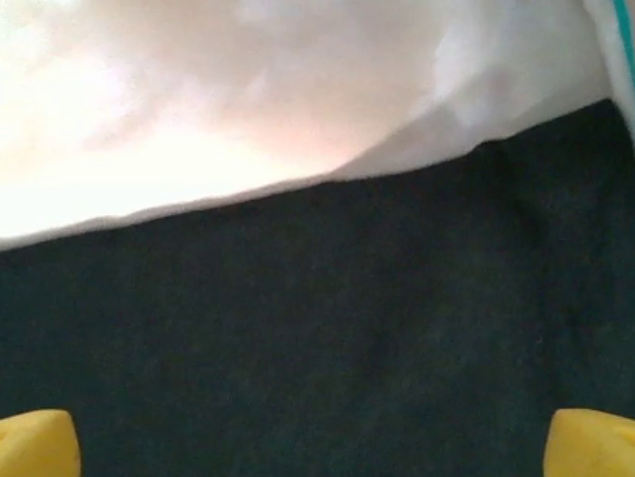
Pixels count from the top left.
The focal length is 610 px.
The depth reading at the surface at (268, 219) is 157 millimetres.
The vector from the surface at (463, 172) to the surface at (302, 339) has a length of 60 millimetres.
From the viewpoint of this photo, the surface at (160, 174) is 156 millimetres away.
